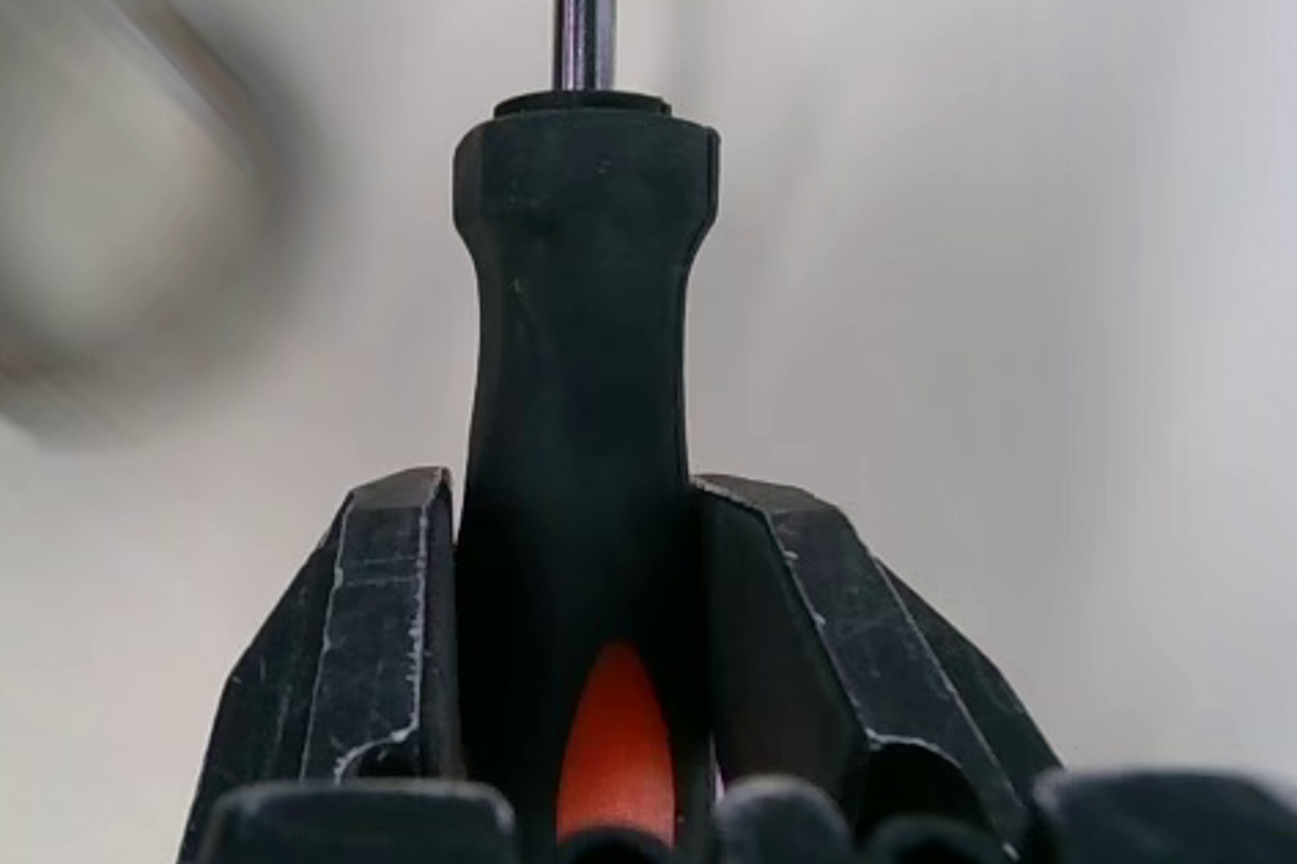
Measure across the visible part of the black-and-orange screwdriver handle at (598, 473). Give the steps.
True size: about 2.0 cm
Edges: (467, 473), (686, 473)
Size in the image = 686 - 467 = 219 px
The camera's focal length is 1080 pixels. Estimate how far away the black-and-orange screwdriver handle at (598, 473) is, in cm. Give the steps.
Distance from the camera = focal length * true size / size in the image = 1080 * 2.0 / 219 = 9.9 cm
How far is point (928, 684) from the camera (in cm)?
6.7
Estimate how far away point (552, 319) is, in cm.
9.3
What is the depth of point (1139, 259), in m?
0.15
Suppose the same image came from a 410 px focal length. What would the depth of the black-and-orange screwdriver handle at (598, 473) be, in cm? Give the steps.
Distance from the camera = focal length * true size / size in the image = 410 * 2.0 / 219 = 3.7 cm
